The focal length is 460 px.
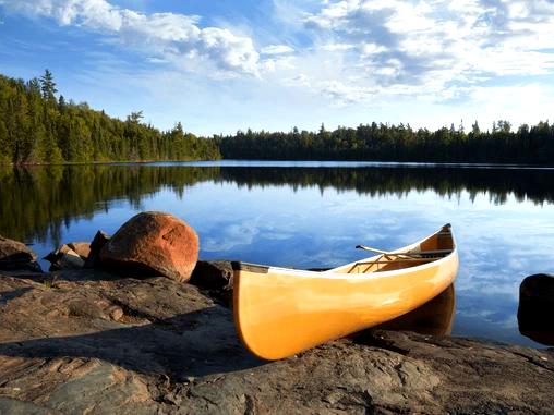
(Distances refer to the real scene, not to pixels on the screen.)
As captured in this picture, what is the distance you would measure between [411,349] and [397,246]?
502 inches

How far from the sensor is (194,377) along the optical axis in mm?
6289

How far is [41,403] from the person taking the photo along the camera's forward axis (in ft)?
17.1

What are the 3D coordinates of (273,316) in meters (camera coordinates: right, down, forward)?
(-0.05, 1.59, 6.64)

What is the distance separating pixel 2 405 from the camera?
5.03m

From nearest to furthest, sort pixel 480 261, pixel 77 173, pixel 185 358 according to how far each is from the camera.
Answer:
1. pixel 185 358
2. pixel 480 261
3. pixel 77 173

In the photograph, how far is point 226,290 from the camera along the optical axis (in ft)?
38.8

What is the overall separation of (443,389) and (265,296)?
111 inches

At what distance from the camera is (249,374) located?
21.3 ft

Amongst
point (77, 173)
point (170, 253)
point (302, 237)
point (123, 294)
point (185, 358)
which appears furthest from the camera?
point (77, 173)

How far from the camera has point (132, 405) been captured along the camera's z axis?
17.8 feet

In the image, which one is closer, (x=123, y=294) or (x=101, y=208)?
(x=123, y=294)

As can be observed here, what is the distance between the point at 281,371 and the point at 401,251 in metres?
7.87

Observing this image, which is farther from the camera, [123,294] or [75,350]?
[123,294]

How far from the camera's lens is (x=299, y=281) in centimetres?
680

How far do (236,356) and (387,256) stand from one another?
6.62m

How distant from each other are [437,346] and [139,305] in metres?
5.84

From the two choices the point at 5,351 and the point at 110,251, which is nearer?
the point at 5,351

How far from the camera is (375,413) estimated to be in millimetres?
5638

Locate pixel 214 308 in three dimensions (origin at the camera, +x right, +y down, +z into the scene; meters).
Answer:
(-1.33, 2.15, 9.72)

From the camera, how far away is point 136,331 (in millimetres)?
7976

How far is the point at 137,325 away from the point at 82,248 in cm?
796

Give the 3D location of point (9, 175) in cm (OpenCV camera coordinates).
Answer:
(-3507, -414, 6086)
